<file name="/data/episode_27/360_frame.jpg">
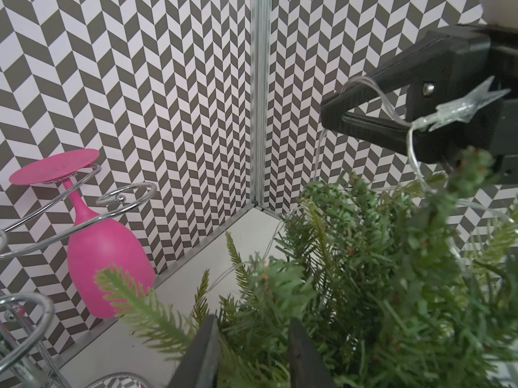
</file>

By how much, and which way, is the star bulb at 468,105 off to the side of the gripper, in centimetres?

12.2 cm to the right.

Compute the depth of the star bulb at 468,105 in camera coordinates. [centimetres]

About 12.6 cm.

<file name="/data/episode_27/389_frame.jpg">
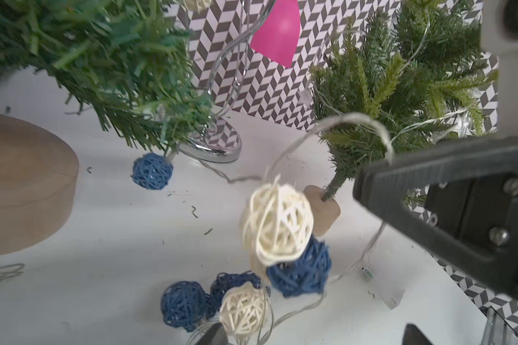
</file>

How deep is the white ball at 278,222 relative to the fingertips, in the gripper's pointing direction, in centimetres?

About 1.9 cm.

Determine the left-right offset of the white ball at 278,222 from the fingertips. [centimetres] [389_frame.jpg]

0.6 cm to the left.

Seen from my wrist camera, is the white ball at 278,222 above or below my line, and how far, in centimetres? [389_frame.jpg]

2.9 cm up.

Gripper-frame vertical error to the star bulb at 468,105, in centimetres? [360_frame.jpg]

6.2 cm up.

